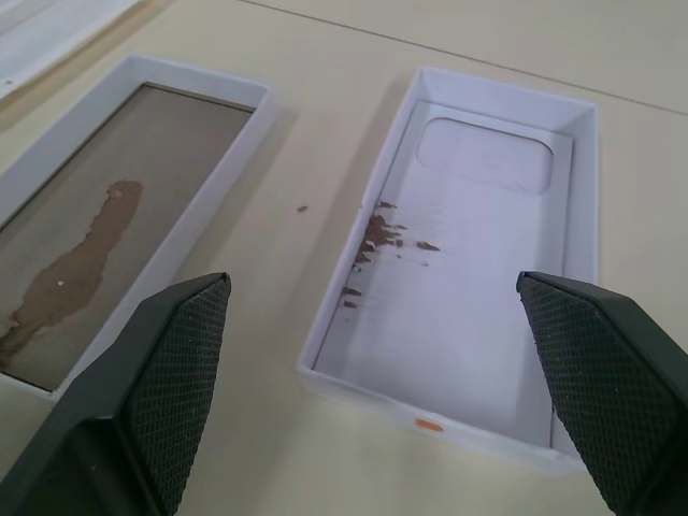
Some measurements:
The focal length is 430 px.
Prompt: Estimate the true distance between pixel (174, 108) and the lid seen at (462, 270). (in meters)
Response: 0.173

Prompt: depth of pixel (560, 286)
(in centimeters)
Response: 8.1

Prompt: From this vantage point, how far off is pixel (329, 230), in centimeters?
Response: 18.4

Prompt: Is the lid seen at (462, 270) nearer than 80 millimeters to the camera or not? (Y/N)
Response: N

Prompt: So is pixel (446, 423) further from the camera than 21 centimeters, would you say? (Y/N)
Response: N

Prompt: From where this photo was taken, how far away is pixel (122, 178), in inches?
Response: 7.9

